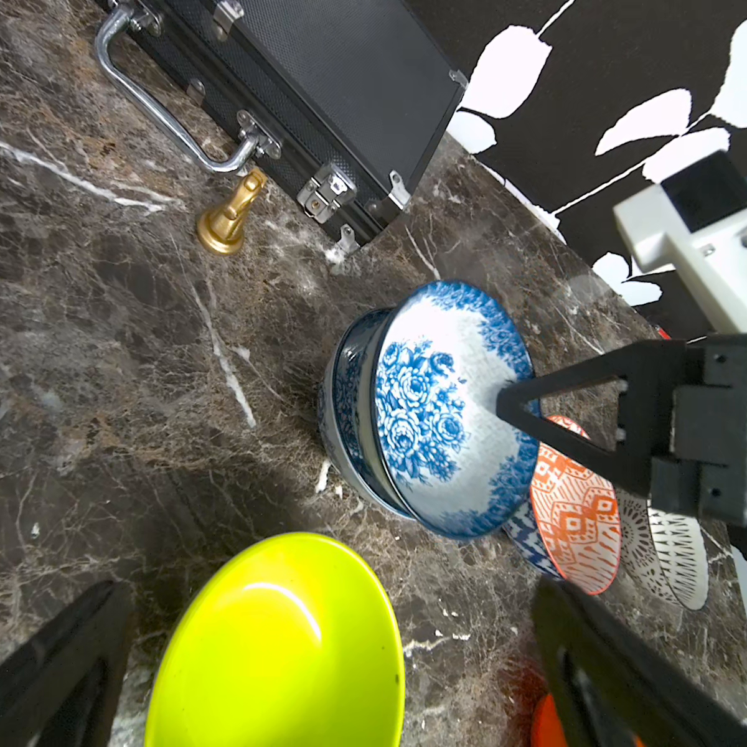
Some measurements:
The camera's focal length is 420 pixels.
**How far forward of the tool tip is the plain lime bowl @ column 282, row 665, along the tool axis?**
2.3 in

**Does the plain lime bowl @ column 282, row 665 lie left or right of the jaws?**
left

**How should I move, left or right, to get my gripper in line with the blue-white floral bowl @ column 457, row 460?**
right

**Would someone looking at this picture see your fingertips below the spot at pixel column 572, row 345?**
yes

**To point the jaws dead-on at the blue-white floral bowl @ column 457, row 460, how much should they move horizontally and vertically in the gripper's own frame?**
2.9 in right; 2.7 in down

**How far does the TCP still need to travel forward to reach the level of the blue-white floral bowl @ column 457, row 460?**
5.2 in

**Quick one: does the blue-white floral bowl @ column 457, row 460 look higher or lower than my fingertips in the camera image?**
higher

